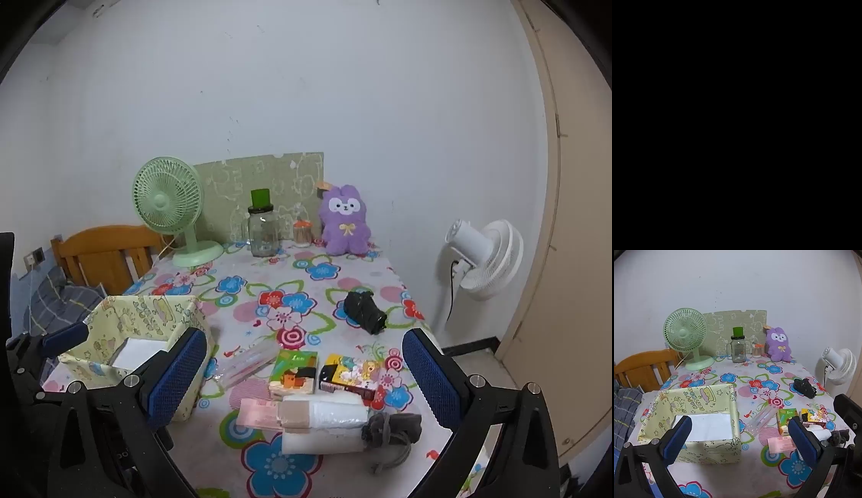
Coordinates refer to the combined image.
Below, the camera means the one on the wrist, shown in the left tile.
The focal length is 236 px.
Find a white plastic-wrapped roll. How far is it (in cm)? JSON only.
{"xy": [326, 417], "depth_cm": 19.8}
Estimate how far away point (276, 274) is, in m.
0.567
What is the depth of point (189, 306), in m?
0.288
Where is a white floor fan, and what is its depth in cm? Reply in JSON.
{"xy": [486, 261], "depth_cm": 58.1}
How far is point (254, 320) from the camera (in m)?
0.413
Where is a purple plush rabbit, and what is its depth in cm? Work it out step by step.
Position in the image: (345, 223)
Opposite edges: (323, 224), (366, 218)
Span in pixels = √((366 − 323)² + (224 − 218)²) = 43 px
Physical span ≈ 12.6 cm
Distance from the camera = focal length × physical span / span in pixels = 236 × 12.6 / 43 = 69.2 cm
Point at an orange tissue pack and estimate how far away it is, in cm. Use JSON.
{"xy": [293, 372], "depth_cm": 27.5}
